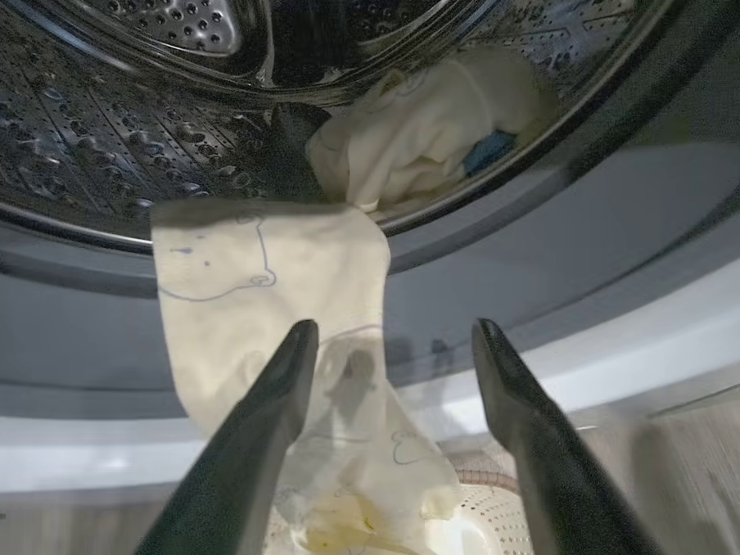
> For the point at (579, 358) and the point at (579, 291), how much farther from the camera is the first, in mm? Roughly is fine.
25 millimeters.
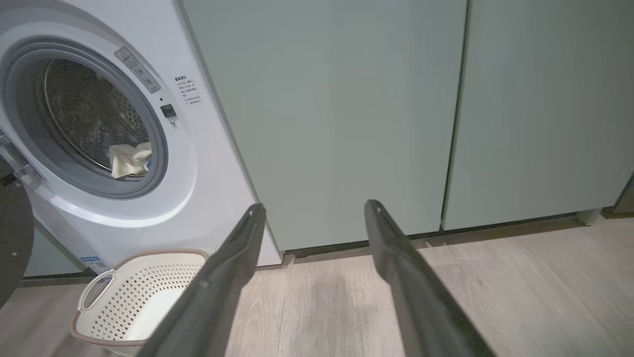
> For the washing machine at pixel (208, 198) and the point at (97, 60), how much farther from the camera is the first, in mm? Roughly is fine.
152 millimeters.
